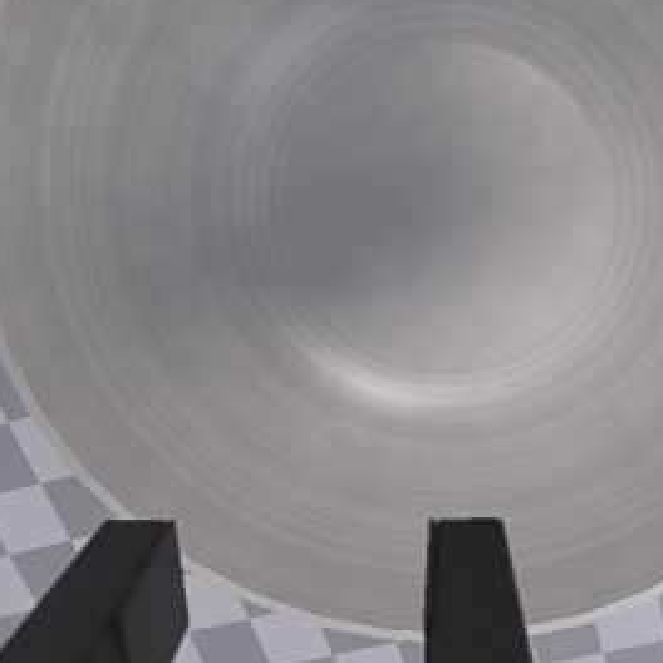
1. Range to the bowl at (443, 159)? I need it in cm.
roughly 20cm
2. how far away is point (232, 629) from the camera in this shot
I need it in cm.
roughly 27cm
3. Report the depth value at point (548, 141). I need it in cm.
roughly 19cm
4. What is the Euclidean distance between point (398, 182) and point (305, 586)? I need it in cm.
roughly 10cm
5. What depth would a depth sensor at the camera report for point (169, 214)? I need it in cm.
roughly 21cm
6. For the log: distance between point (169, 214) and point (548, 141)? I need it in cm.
roughly 9cm
